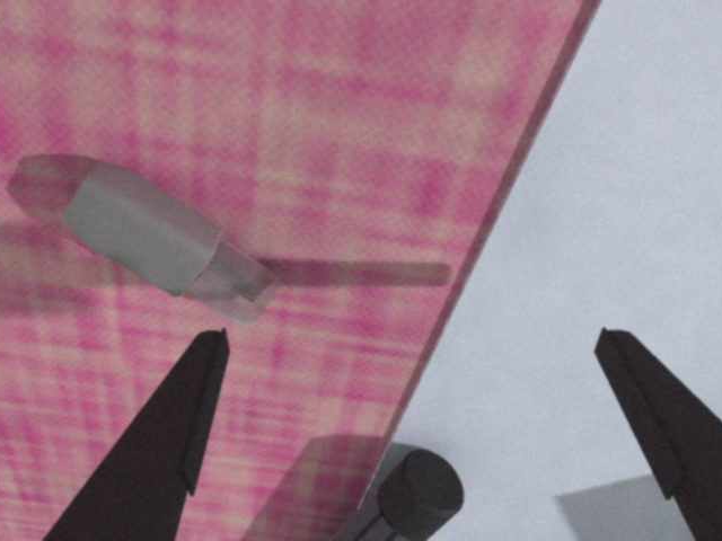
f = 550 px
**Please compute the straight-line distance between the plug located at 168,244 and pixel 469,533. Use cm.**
About 13.5 cm.

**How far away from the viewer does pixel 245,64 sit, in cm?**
9.1 cm from the camera.

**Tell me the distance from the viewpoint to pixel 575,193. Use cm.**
The camera is 10.4 cm from pixel 575,193.

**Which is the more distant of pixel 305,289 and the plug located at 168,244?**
Pixel 305,289 is the farther one.

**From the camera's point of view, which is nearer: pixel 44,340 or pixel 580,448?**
Pixel 44,340 is closer.

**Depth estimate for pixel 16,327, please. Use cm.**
Its depth is about 12.6 cm.

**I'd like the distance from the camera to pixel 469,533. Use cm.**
The depth is 17.4 cm.

